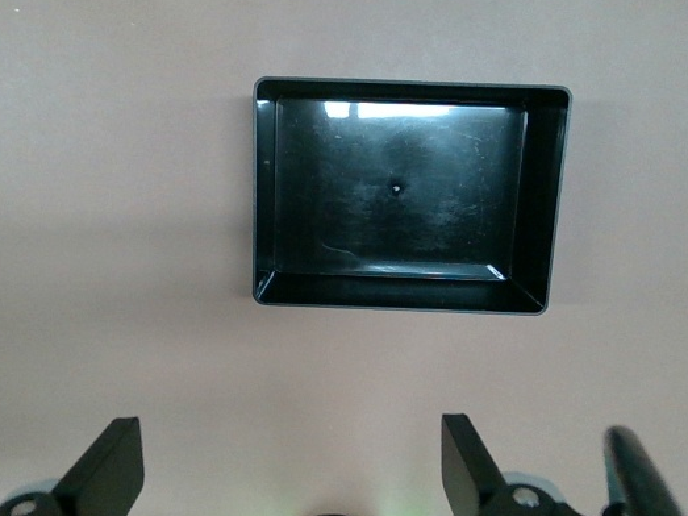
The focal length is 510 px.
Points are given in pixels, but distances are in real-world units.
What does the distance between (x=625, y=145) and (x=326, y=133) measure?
0.36 m

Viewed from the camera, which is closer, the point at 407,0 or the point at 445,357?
the point at 407,0

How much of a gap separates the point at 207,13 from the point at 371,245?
0.34m

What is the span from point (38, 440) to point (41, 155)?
40.2 cm

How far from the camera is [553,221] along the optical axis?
55.1 centimetres

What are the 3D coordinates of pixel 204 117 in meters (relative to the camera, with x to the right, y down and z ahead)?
(-0.171, -0.171, 0.610)

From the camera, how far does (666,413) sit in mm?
701

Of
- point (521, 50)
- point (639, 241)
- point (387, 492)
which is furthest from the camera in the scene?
point (387, 492)

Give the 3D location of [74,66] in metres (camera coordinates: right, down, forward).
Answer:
(-0.328, -0.233, 0.594)

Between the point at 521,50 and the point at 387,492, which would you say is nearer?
the point at 521,50

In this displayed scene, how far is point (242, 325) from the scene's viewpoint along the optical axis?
2.205ft

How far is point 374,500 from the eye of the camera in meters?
0.73

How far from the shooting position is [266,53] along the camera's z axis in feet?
1.95

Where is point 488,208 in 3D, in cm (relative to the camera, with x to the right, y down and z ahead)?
(18.0, -6.2, 63.8)

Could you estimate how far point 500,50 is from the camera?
0.59 metres

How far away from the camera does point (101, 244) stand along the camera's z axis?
2.118 ft

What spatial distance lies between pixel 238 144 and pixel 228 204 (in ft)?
0.25

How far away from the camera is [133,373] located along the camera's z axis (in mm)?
688

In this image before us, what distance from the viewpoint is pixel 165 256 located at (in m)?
0.65

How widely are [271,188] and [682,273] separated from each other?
0.53 meters

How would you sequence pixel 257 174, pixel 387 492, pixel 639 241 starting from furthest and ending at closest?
pixel 387 492 → pixel 639 241 → pixel 257 174

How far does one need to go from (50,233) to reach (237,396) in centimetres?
32.6
